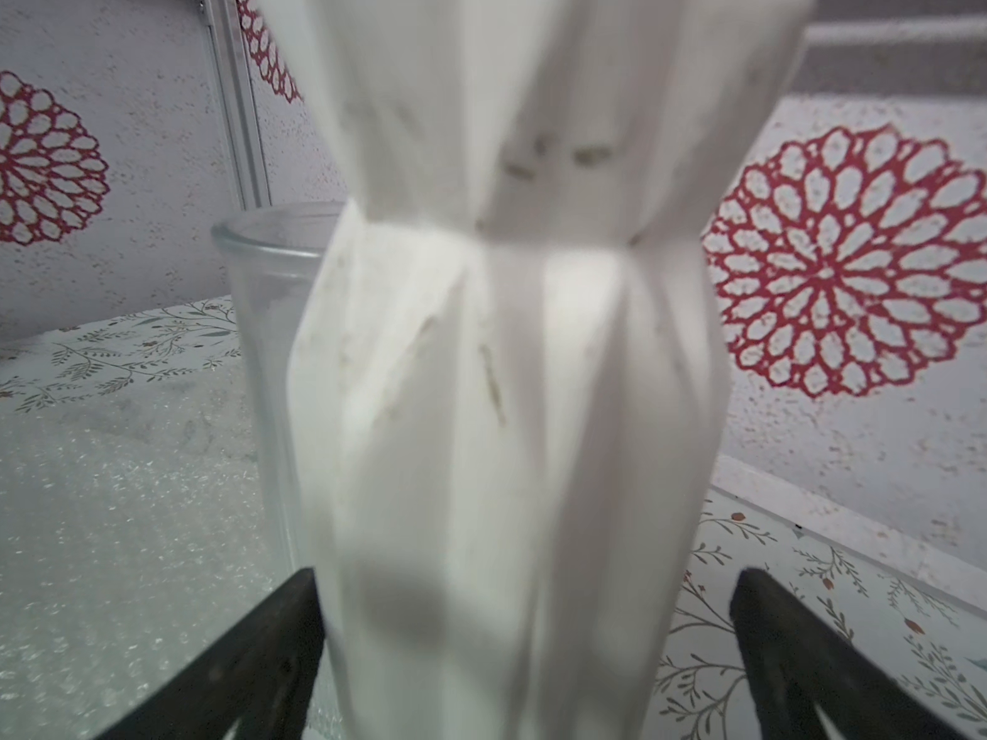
the white vase at (556,385) or the bubble wrap at (99,510) closer to end-of-arm tool:
the white vase
